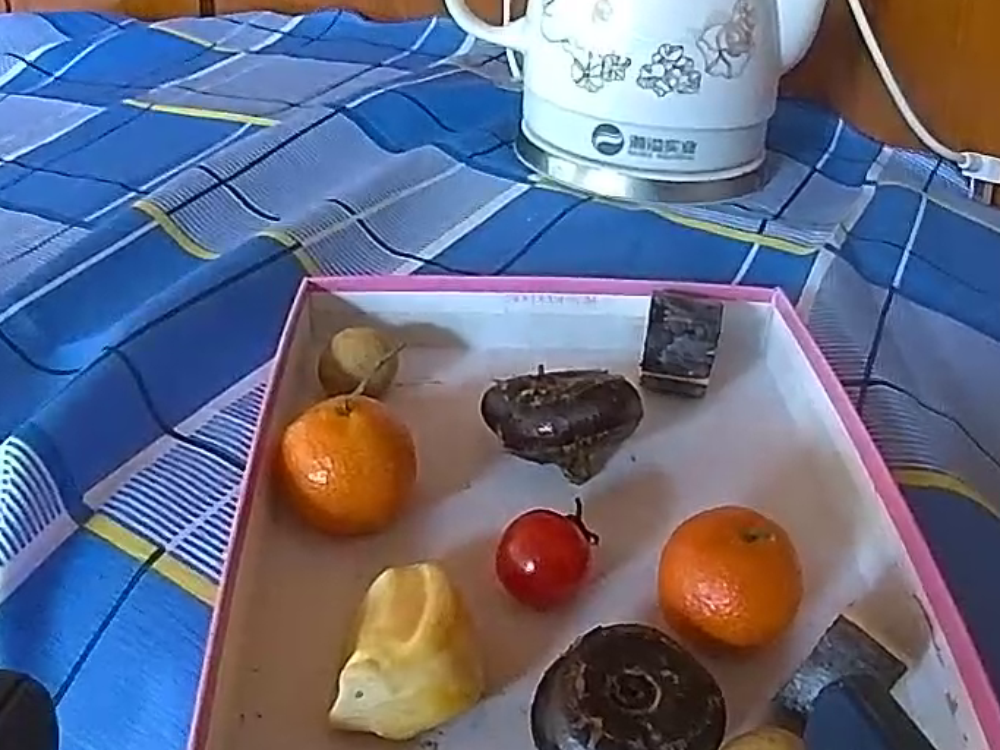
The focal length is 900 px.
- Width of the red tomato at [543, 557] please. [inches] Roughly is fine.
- Width-wise, the red tomato at [543, 557] comes in at 1 inch.
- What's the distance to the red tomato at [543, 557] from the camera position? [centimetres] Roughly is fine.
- The distance between the lens and the red tomato at [543, 557] is 24 centimetres.
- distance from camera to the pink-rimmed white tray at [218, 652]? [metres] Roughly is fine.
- The distance from the camera to the pink-rimmed white tray at [218, 652] is 0.20 metres.
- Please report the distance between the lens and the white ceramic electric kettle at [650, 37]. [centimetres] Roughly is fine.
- The range from the camera to the white ceramic electric kettle at [650, 37] is 42 centimetres.
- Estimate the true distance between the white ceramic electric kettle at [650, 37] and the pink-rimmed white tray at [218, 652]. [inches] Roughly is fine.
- Measured point to point, the white ceramic electric kettle at [650, 37] and the pink-rimmed white tray at [218, 652] are 14 inches apart.
